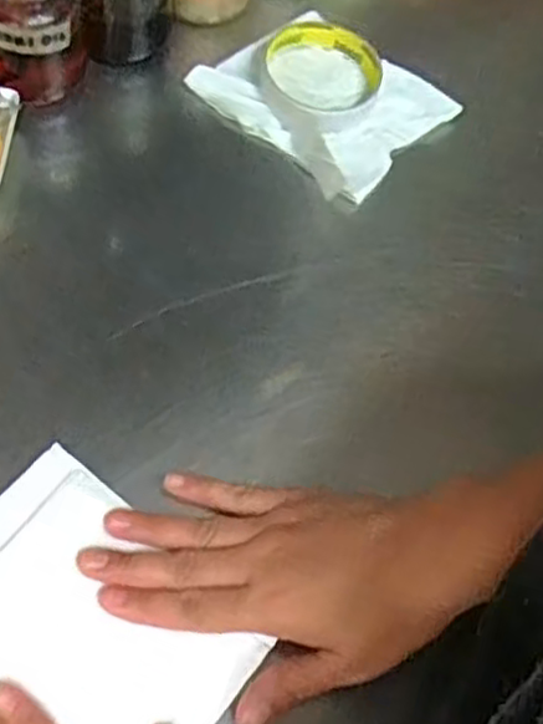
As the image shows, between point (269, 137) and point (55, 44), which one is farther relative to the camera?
point (269, 137)

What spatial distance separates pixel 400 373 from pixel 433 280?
2.99 inches

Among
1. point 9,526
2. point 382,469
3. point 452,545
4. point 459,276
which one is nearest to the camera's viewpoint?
point 452,545

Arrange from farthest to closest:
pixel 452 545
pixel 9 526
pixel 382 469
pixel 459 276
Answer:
1. pixel 459 276
2. pixel 382 469
3. pixel 9 526
4. pixel 452 545

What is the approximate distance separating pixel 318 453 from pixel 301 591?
0.097 m

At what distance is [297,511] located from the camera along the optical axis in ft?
1.298

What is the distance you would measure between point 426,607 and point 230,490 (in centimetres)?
11.4

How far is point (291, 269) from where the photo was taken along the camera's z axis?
20.25 inches

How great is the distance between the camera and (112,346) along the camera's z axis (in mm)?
475

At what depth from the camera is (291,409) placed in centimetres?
46.1

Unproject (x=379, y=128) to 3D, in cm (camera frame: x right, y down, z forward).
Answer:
(7.2, -15.6, 57.2)

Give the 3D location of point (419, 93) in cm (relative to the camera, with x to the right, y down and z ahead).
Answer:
(10.1, -18.3, 58.7)

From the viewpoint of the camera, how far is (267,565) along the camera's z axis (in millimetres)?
382

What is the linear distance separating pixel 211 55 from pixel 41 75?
134mm

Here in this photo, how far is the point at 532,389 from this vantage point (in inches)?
18.80

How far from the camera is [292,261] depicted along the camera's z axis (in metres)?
0.517

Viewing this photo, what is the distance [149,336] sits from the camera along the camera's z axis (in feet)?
1.570

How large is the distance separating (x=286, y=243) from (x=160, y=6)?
0.584 feet

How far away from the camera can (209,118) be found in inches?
22.24

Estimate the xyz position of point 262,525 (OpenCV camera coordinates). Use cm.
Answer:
(-0.4, 7.9, 39.5)

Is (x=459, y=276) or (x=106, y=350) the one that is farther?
(x=459, y=276)

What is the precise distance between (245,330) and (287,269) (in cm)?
5.3

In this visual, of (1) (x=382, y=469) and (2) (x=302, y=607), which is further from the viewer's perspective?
(1) (x=382, y=469)
